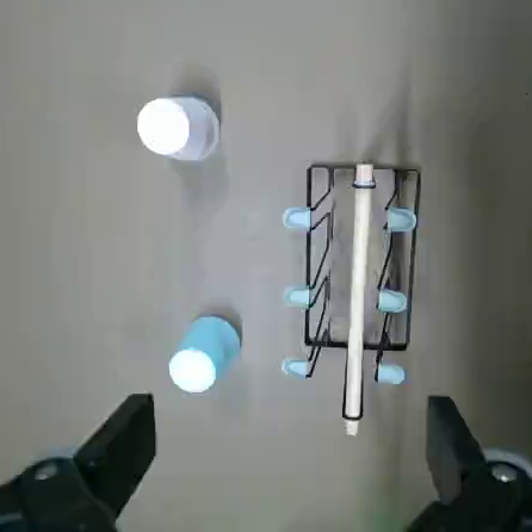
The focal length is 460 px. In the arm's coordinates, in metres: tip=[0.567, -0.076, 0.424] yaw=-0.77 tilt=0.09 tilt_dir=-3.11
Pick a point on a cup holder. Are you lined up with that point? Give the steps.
Cup holder: at (358, 270)
Where the gripper would land: (338, 228)
Gap right in the picture: about 0.024 m
Gap up in the picture: about -0.012 m
Picture right, in the arm's axes = (cos(yaw), sin(yaw)) = (cos(-0.77), sin(-0.77)) = (0.718, -0.696)
Picture up, in the arm's axes = (-sin(yaw), cos(yaw)) = (0.696, 0.718)
Move = gap right * picture right + gap up * picture up = 0.024 * (0.718, -0.696) + (-0.012) * (0.696, 0.718) = (0.009, -0.025) m
Target = tip + move = (0.567, -0.076) + (0.009, -0.025) = (0.576, -0.101) m
Length of the move = sqrt(0.009^2 + (-0.025)^2) = 0.027 m
Lined up (within 0.02 m)? 0.027 >= 0.02, so no
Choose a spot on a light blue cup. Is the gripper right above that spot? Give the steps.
Light blue cup: at (206, 353)
Where the gripper would land: (338, 228)
Gap right in the picture: about -0.146 m
Gap up in the picture: about -0.134 m
Picture right, in the arm's axes = (cos(yaw), sin(yaw)) = (cos(-0.77), sin(-0.77)) = (0.718, -0.696)
Picture up, in the arm's axes = (-sin(yaw), cos(yaw)) = (0.696, 0.718)
Move = gap right * picture right + gap up * picture up = -0.146 * (0.718, -0.696) + (-0.134) * (0.696, 0.718) = (-0.198, 0.005) m
Target = tip + move = (0.567, -0.076) + (-0.198, 0.005) = (0.369, -0.071) m
Length of the move = sqrt((-0.198)^2 + 0.005^2) = 0.198 m
Lined up (within 0.02 m)? 0.198 >= 0.02, so no
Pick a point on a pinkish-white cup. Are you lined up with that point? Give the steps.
Pinkish-white cup: at (179, 128)
Where the gripper would land: (338, 228)
Gap right in the picture: about -0.163 m
Gap up in the picture: about 0.116 m
Picture right, in the arm's axes = (cos(yaw), sin(yaw)) = (cos(-0.77), sin(-0.77)) = (0.718, -0.696)
Picture up, in the arm's axes = (-sin(yaw), cos(yaw)) = (0.696, 0.718)
Move = gap right * picture right + gap up * picture up = -0.163 * (0.718, -0.696) + 0.116 * (0.696, 0.718) = (-0.036, 0.197) m
Target = tip + move = (0.567, -0.076) + (-0.036, 0.197) = (0.531, 0.121) m
Length of the move = sqrt((-0.036)^2 + 0.197^2) = 0.200 m
Lined up (within 0.02 m)? 0.200 >= 0.02, so no
